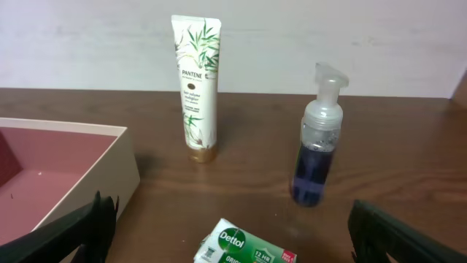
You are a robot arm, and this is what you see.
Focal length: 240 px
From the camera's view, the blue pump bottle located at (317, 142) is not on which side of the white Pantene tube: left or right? left
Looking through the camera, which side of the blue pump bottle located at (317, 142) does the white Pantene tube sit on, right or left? left
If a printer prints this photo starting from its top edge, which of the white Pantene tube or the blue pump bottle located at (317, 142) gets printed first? the white Pantene tube
